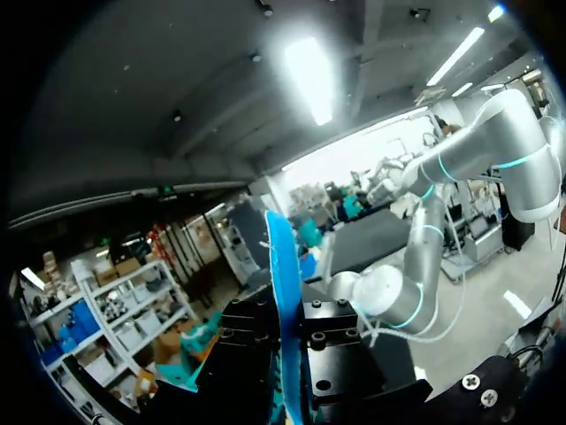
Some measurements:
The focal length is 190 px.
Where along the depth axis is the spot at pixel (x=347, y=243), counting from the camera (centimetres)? Approx. 166.8 centimetres
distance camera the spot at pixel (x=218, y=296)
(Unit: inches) Approx. 134.9 inches
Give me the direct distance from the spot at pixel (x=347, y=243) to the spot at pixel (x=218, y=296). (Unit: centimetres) Approx. 298.1 centimetres
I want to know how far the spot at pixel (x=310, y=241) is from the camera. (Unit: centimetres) Approx. 194.3 centimetres
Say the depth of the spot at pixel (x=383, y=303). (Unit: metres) Approx. 0.263 metres
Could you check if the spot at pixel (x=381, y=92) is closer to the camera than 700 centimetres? Yes
